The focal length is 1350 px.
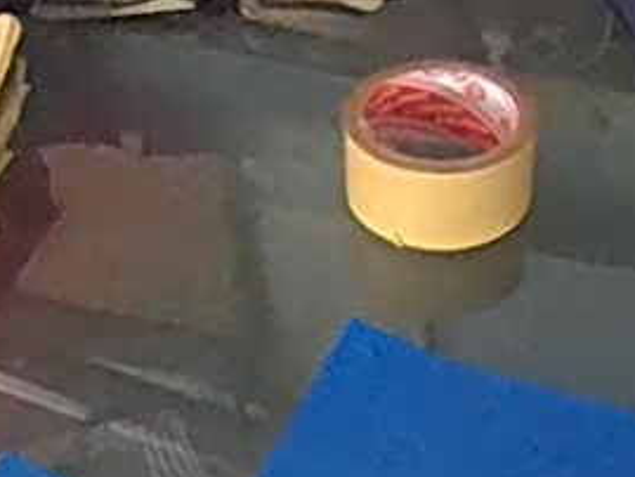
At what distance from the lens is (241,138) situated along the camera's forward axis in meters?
0.831

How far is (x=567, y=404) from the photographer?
0.558m

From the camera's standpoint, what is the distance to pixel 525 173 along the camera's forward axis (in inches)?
24.88

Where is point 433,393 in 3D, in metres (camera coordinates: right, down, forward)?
(0.048, 0.065, 0.561)

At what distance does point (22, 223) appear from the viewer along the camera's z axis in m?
0.690

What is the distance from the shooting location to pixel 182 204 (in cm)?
84.3

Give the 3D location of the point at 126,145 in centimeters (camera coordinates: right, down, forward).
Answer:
(-11.5, -5.6, 83.2)

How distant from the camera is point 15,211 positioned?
684mm

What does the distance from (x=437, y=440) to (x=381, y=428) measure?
0.024 metres

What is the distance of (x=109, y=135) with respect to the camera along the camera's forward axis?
827mm

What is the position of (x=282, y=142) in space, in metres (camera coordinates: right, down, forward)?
(-0.021, -0.058, 0.832)

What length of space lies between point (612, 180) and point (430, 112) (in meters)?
0.102

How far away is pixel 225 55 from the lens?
0.804 meters

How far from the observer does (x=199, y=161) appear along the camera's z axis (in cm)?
83.8
